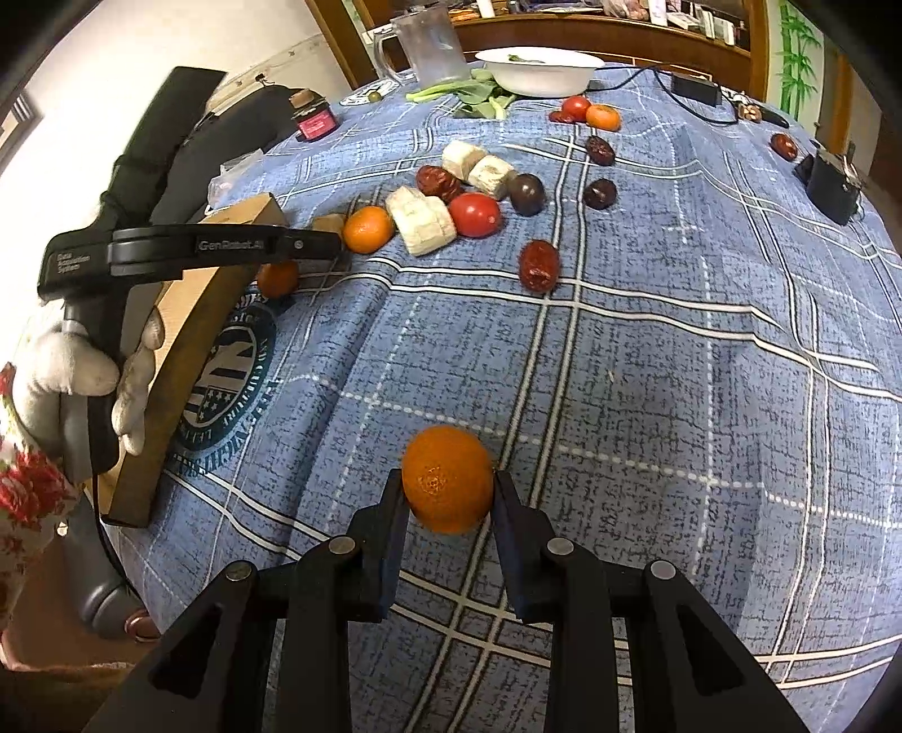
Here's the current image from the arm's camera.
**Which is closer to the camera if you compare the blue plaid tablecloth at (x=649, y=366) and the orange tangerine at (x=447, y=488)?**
The orange tangerine is the nearer one.

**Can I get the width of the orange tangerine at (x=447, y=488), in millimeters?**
28 mm or so.

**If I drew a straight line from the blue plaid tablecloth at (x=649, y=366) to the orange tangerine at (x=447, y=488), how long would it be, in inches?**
They're about 4.1 in apart.

